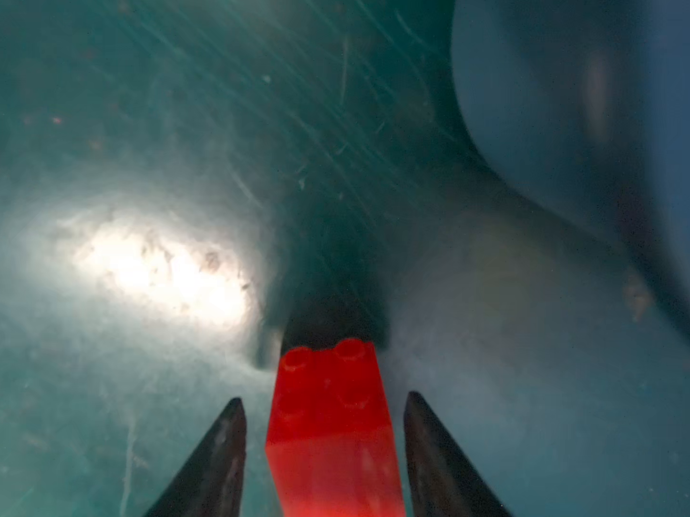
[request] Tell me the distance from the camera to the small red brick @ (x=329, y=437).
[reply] about 79 millimeters
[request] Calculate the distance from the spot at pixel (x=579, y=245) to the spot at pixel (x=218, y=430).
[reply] about 112 millimeters
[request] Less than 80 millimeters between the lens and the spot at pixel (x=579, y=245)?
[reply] no
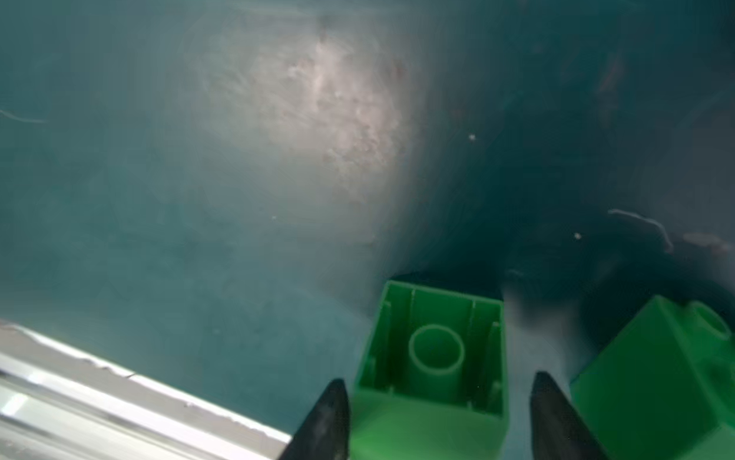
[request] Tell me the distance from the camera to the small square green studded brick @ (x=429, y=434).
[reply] about 84 millimeters
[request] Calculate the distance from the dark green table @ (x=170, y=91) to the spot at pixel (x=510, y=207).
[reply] about 82 millimeters
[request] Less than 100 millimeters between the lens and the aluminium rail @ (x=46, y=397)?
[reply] no
